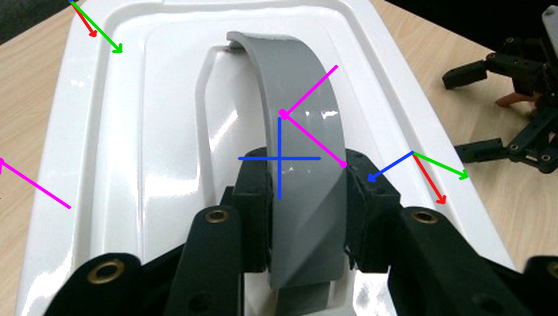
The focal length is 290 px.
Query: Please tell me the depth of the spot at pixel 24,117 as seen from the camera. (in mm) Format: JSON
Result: {"estimate_mm": 262}
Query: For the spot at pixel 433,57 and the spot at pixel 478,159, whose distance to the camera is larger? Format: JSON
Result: {"estimate": "spot at pixel 433,57"}
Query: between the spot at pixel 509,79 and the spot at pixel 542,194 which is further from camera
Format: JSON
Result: {"estimate": "spot at pixel 509,79"}
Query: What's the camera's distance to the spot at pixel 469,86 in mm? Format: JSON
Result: {"estimate_mm": 337}
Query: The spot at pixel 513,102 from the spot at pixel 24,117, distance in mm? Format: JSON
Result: {"estimate_mm": 502}
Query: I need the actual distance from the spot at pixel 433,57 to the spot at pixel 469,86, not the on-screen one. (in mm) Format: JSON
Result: {"estimate_mm": 55}
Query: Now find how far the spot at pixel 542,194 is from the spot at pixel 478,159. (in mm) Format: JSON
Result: {"estimate_mm": 81}
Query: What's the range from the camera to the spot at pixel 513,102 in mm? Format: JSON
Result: {"estimate_mm": 315}
